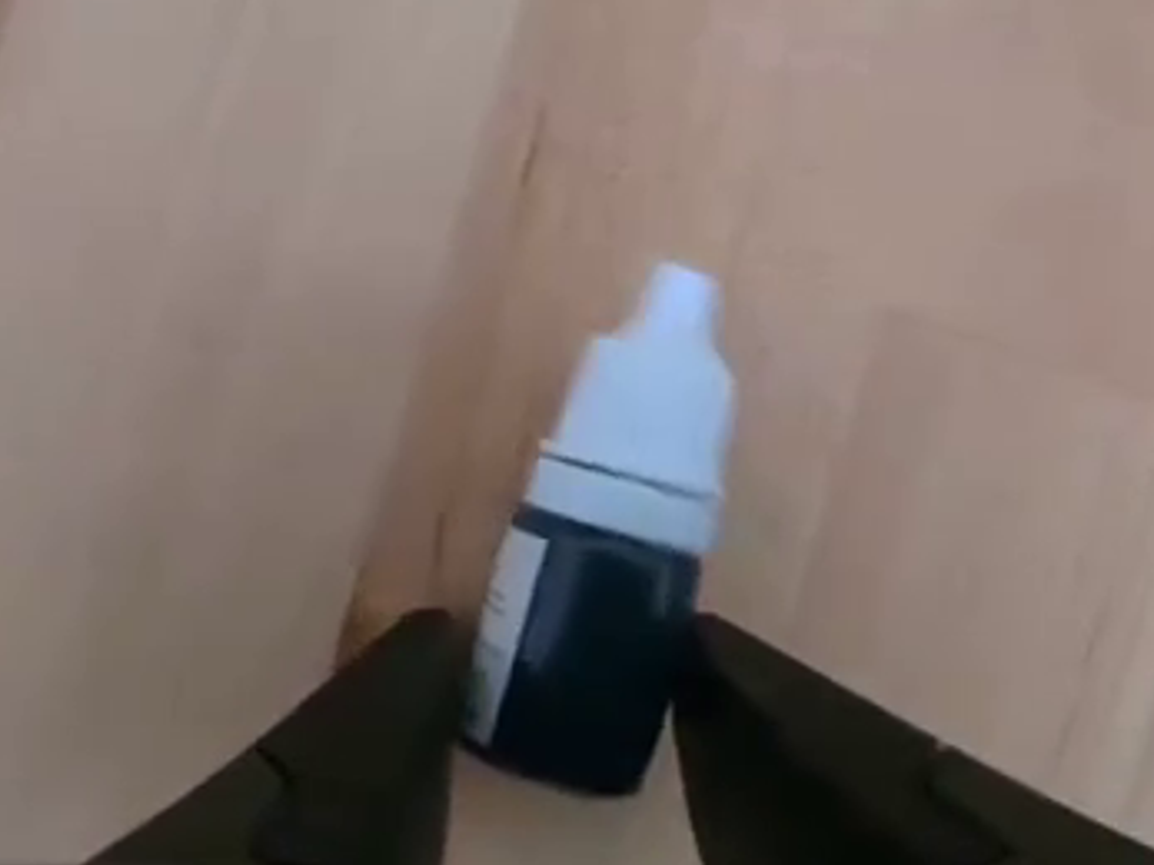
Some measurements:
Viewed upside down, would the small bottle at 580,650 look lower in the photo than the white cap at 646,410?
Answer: no
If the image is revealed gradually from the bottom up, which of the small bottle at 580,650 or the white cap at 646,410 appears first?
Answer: the small bottle
